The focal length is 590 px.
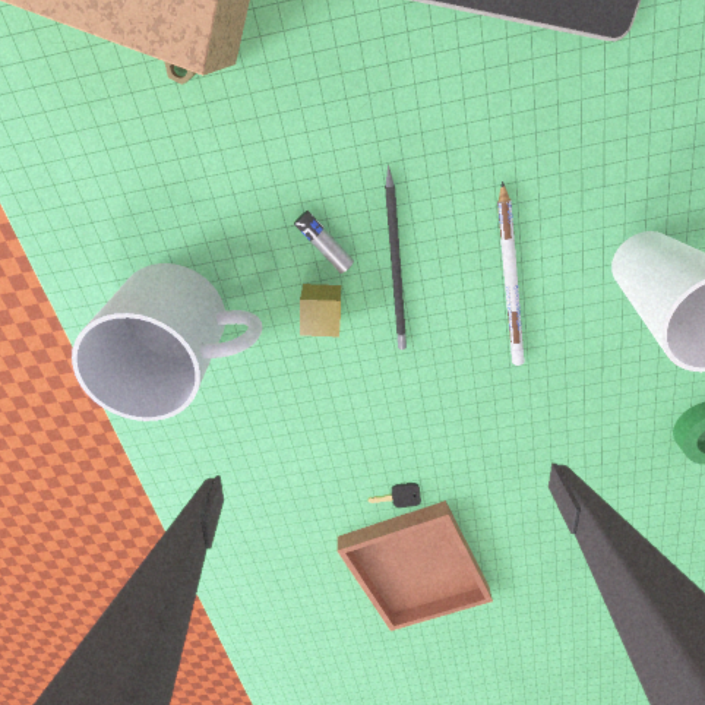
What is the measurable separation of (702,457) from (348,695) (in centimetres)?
49.9

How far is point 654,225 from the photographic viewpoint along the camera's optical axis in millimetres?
427

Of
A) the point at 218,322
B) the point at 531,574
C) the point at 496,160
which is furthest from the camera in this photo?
the point at 531,574

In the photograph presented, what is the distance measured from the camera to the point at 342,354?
483mm

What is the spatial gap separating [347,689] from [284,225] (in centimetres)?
57.7

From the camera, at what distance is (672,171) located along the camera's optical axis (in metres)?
0.409

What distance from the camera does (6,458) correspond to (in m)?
1.497

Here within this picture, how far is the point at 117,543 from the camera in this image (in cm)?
164.2

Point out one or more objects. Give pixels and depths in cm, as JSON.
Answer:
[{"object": "cube", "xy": [319, 310], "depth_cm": 43.1}, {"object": "pen", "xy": [395, 259], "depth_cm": 43.4}, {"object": "mug", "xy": [149, 356], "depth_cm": 47.1}, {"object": "key", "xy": [401, 495], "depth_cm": 55.2}, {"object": "nut", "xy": [176, 76], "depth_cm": 37.6}, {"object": "battery", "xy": [323, 242], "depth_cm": 42.1}]

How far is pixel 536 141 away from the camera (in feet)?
1.311

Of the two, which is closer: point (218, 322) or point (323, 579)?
point (218, 322)

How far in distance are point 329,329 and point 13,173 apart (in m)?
0.245

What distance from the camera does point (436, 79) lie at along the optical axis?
1.253 feet

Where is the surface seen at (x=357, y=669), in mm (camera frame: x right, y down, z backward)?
(6, 374, -691)

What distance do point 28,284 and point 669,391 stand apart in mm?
1242

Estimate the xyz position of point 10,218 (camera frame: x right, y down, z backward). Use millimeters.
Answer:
(-247, -97, -430)

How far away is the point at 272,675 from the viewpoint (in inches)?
27.43

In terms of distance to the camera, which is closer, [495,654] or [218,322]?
[218,322]
